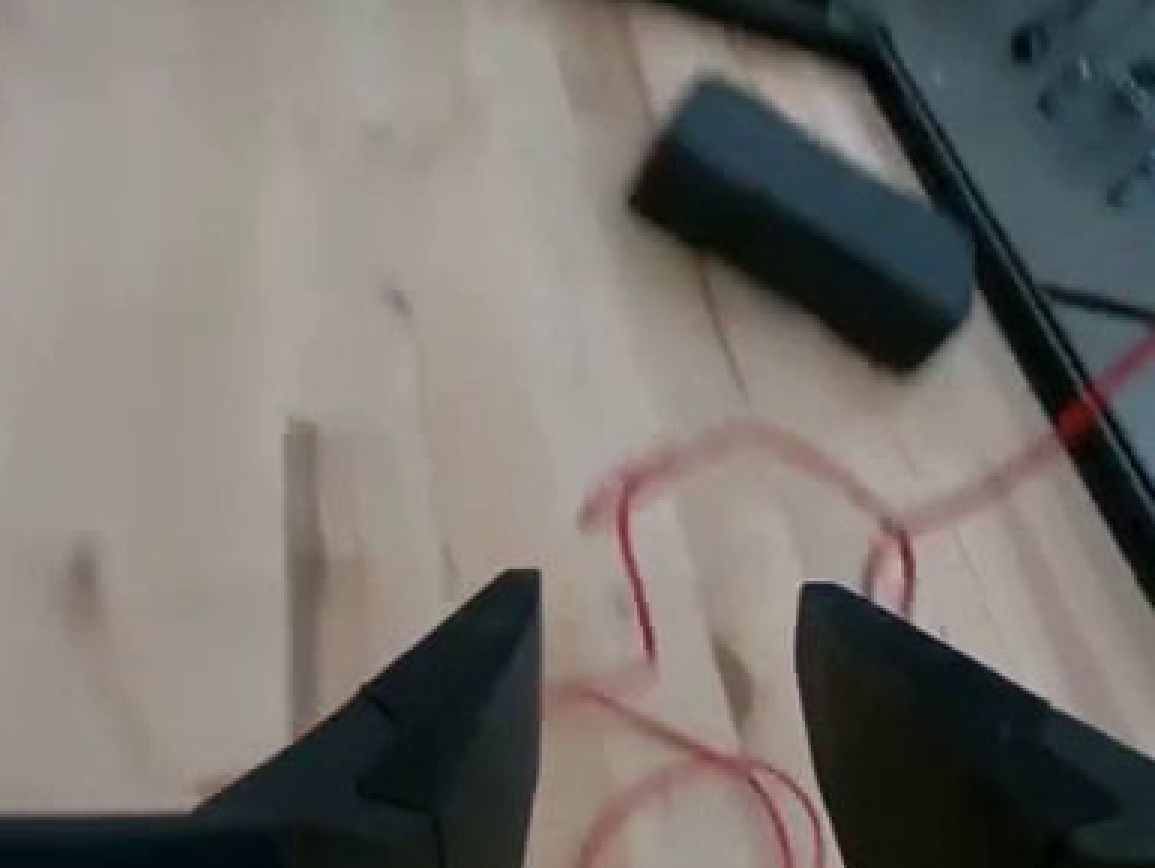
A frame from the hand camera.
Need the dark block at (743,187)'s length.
It comes to about 152 mm.
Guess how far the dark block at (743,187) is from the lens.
It's 409 mm away.
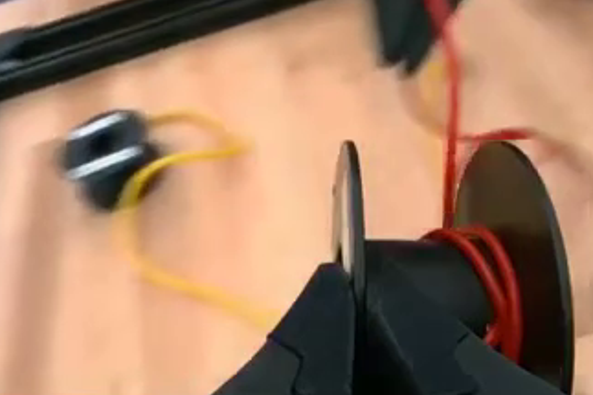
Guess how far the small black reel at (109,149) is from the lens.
It's 410 mm away.
